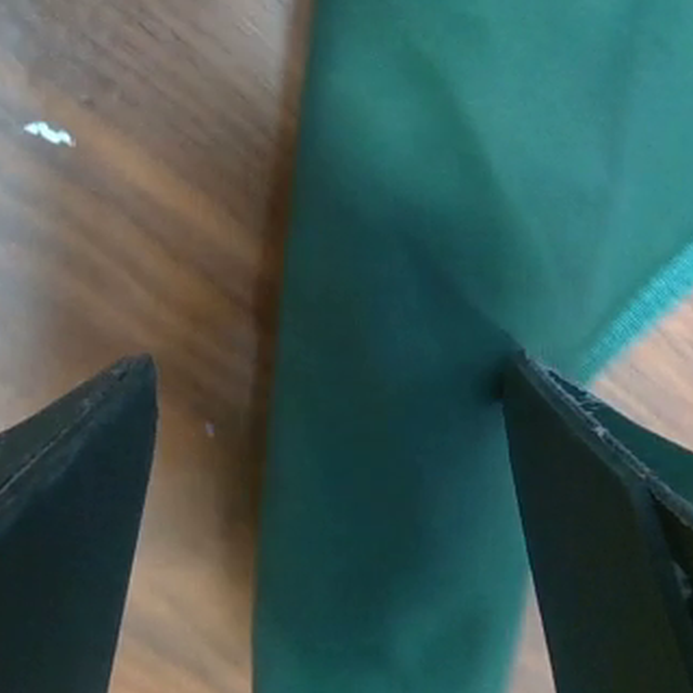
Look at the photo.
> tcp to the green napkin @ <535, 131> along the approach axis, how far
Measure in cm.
4.2
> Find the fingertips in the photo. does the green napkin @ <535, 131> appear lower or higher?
higher
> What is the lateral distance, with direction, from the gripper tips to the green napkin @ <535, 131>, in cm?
3.9 to the right
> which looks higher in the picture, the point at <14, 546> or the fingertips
the fingertips
